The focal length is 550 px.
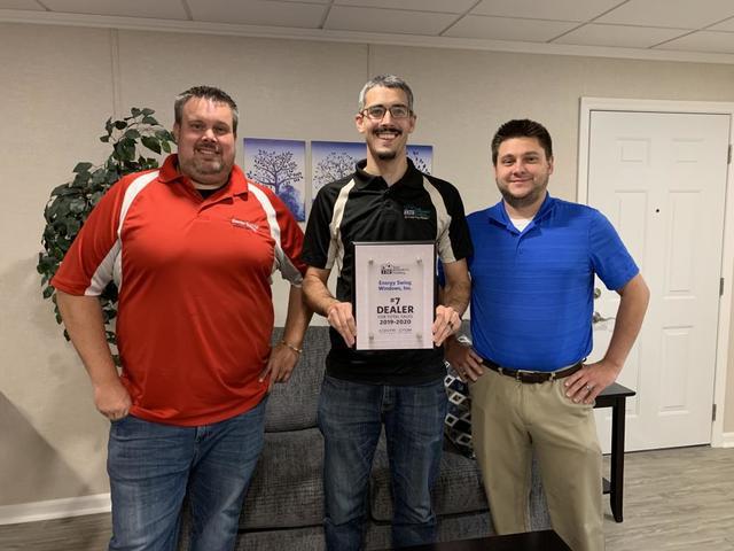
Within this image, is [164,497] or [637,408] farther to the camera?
[637,408]

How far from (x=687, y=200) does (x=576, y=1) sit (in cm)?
167

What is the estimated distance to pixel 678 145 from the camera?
3500 millimetres

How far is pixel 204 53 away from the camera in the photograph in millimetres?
2900

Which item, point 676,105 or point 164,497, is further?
point 676,105

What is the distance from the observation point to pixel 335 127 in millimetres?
3090

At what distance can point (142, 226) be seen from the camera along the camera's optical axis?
150 cm

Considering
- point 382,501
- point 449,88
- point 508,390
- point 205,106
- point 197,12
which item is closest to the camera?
point 205,106

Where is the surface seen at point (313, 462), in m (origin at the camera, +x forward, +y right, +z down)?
(2.33, -0.22, 0.78)

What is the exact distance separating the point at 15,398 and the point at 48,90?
1.59 meters

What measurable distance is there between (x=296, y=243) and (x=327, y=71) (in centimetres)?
161

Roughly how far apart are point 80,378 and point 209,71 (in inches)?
68.8

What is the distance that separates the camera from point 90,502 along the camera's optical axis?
2947 mm

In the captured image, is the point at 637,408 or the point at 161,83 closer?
the point at 161,83

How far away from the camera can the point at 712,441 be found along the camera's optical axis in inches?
147

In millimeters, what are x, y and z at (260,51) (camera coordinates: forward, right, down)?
(2961, -566, -1196)

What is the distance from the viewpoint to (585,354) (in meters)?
1.93

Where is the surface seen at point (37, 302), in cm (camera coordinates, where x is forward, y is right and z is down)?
(286, -170, 14)

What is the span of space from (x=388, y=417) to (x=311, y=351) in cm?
124

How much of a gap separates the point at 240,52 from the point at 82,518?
2581mm

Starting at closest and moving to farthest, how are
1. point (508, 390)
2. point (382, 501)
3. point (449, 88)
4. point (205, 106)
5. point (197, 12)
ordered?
1. point (205, 106)
2. point (508, 390)
3. point (382, 501)
4. point (197, 12)
5. point (449, 88)

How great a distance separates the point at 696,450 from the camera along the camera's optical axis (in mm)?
3668

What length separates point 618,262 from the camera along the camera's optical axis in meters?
1.85
